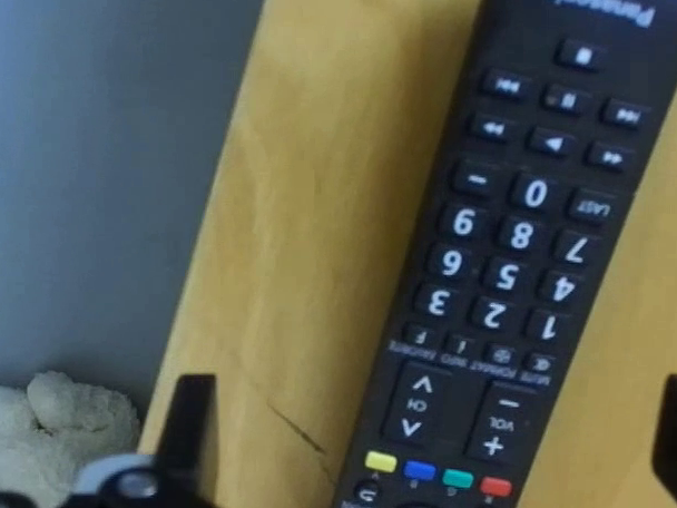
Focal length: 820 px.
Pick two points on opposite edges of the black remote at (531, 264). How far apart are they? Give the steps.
Real span ~ 4.8 cm
Opposite edges: (417, 229), (599, 286)
Span in the image = sqrt((599 - 417)**2 + (286 - 229)**2) = 191 px
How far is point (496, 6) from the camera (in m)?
0.18
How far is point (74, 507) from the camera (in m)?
0.12
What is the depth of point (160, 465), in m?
0.12
